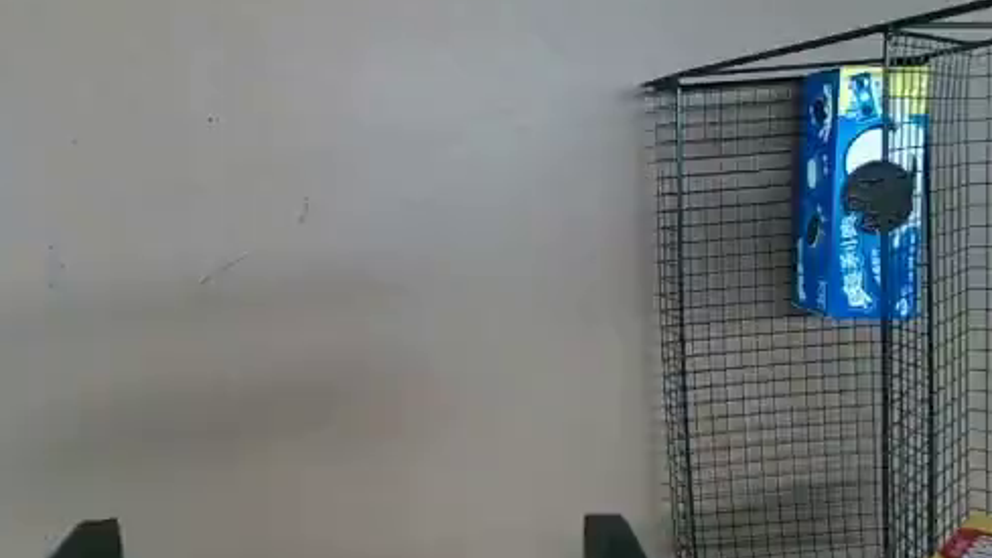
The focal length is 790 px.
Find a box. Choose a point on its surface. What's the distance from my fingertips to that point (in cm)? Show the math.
Where the fingertips would meet: pixel (361, 522), depth ≈ 15.6 cm
Box: pixel (855, 193), depth ≈ 53.3 cm
Forward = object depth − fingertip depth = 53.3 − 15.6 = 37.7 cm
Right of the fingertips ≈ 31.6 cm
Down from the fingertips ≈ -9.1 cm
Total distance = √(forward² + right² + down²) = √(37.7² + 31.6² + (-9.1)²) = 50.0 cm
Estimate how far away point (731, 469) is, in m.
0.613
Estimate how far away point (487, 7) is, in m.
0.577
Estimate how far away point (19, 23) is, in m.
0.573
